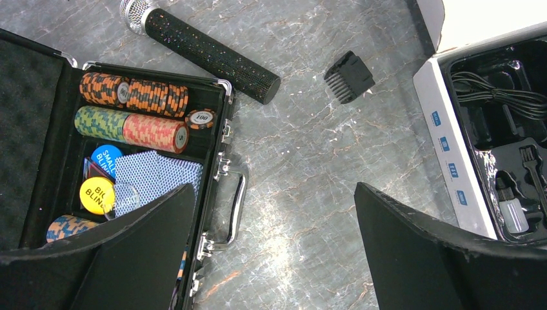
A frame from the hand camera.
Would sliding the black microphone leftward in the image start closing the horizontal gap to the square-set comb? no
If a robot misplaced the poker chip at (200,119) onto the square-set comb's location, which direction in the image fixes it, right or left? left
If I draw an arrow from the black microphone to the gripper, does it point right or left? right
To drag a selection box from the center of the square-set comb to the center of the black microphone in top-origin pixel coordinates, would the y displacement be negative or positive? negative
